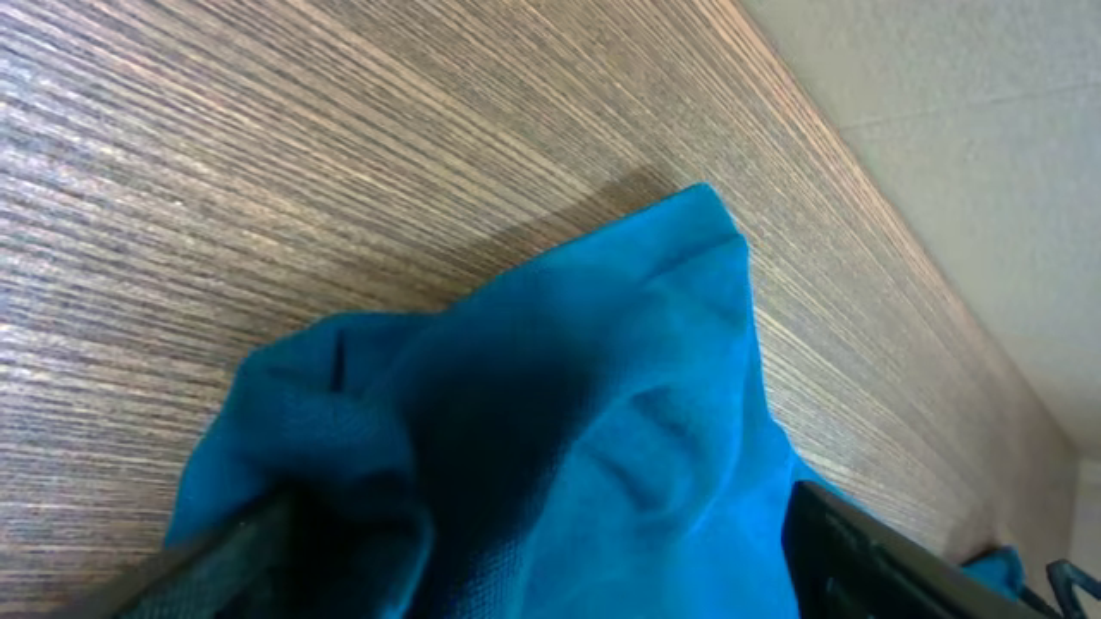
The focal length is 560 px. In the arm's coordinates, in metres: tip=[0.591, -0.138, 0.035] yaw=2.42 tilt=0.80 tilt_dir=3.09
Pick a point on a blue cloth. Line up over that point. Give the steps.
Blue cloth: pixel (541, 423)
Where the gripper would land: (447, 464)
Offset right in the picture ≈ 0.022 m
Offset up in the picture ≈ 0.007 m
Picture right, in the arm's axes = (cos(yaw), sin(yaw)) = (cos(2.42), sin(2.42)) = (-0.751, 0.661)
Picture up, in the arm's axes = (-sin(yaw), cos(yaw)) = (-0.661, -0.751)
Move = offset right * picture right + offset up * picture up = 0.022 * (-0.751, 0.661) + 0.007 * (-0.661, -0.751) = (-0.021, 0.009) m
New position = tip + move = (0.591, -0.138) + (-0.021, 0.009) = (0.570, -0.129) m
Distance to move = sqrt((-0.021)^2 + 0.009^2) = 0.023 m
Lined up to begin with (within 0.02 m)? 0.023 >= 0.02, so no
